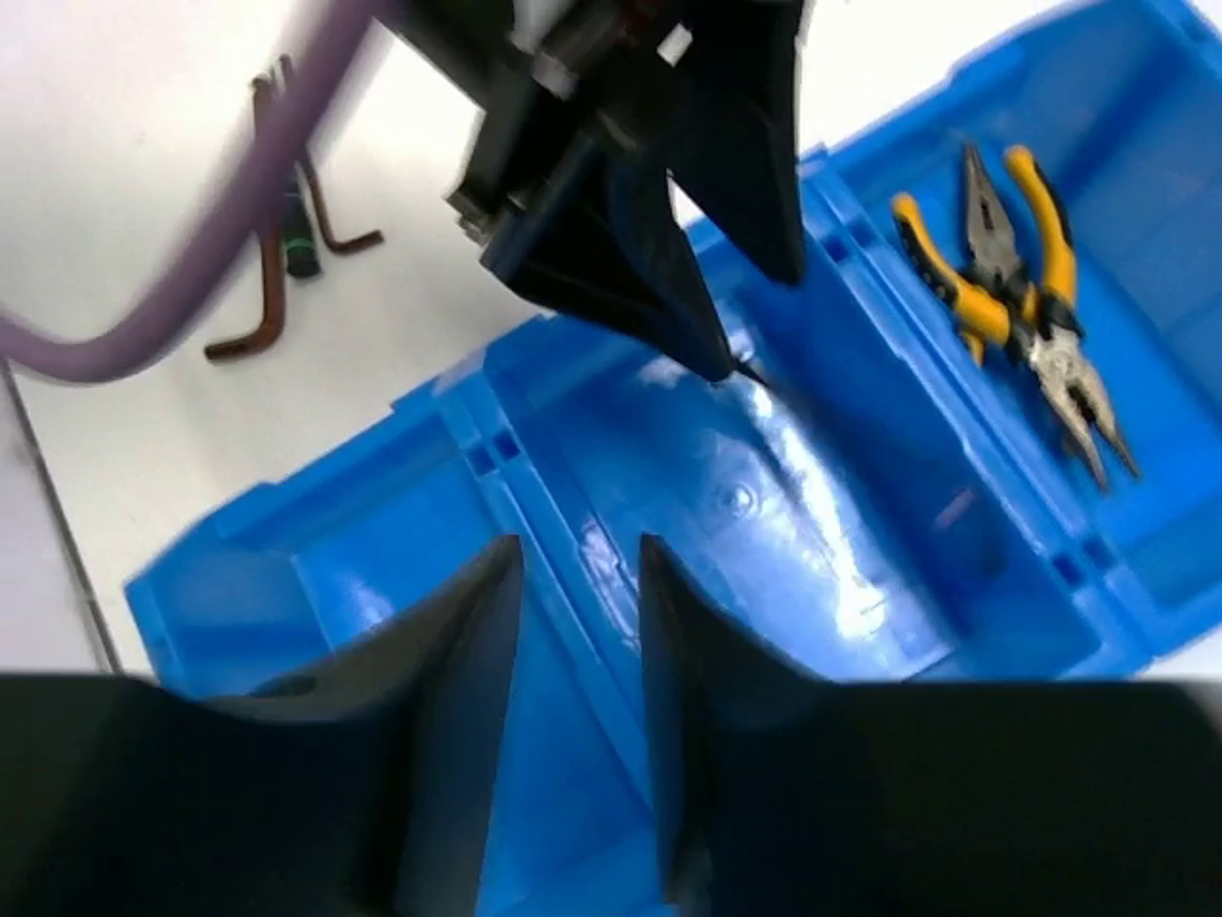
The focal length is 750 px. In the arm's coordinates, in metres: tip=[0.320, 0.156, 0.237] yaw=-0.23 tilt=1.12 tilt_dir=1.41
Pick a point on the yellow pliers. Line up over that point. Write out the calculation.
Yellow pliers: at (1003, 310)
Spot straight below the gripper: (657, 607)
Gap right in the image ≈ 0.161 m
Gap up in the image ≈ 0.131 m
Image right, in the arm's axes = (cos(yaw), sin(yaw)) = (cos(-0.23), sin(-0.23)) = (0.974, -0.228)
Image up, in the arm's axes = (-sin(yaw), cos(yaw)) = (0.228, 0.974)
Move = gap right · image right + gap up · image up = 0.161 · (0.974, -0.228) + 0.131 · (0.228, 0.974) = (0.187, 0.091) m
New position = tip + move = (0.320, 0.156) + (0.187, 0.091) = (0.507, 0.247) m
Length of the move = √(0.187² + 0.091²) = 0.208 m
Lined up already (within 0.02 m)? 0.208 ≥ 0.02, so no
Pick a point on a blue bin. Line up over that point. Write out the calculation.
Blue bin: at (898, 524)
Spot straight below the gripper: (657, 607)
Gap right in the image ≈ 0.113 m
Gap up in the image ≈ 0.038 m
Image right, in the arm's axes = (cos(yaw), sin(yaw)) = (cos(-0.23), sin(-0.23)) = (0.974, -0.228)
Image up, in the arm's axes = (-sin(yaw), cos(yaw)) = (0.228, 0.974)
Move = gap right · image right + gap up · image up = 0.113 · (0.974, -0.228) + 0.038 · (0.228, 0.974) = (0.119, 0.011) m
New position = tip + move = (0.320, 0.156) + (0.119, 0.011) = (0.439, 0.167) m
Length of the move = √(0.119² + 0.011²) = 0.120 m
Lined up already (within 0.02 m)? 0.120 ≥ 0.02, so no
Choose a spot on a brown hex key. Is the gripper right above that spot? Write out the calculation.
Brown hex key: at (264, 335)
Spot straight below the gripper: (657, 607)
Gap right in the image ≈ -0.221 m
Gap up in the image ≈ 0.149 m
Image right, in the arm's axes = (cos(yaw), sin(yaw)) = (cos(-0.23), sin(-0.23)) = (0.974, -0.228)
Image up, in the arm's axes = (-sin(yaw), cos(yaw)) = (0.228, 0.974)
Move = gap right · image right + gap up · image up = -0.221 · (0.974, -0.228) + 0.149 · (0.228, 0.974) = (-0.181, 0.196) m
New position = tip + move = (0.320, 0.156) + (-0.181, 0.196) = (0.139, 0.352) m
Length of the move = √((-0.181)² + 0.196²) = 0.267 m
Lined up (within 0.02 m)? 0.267 ≥ 0.02, so no
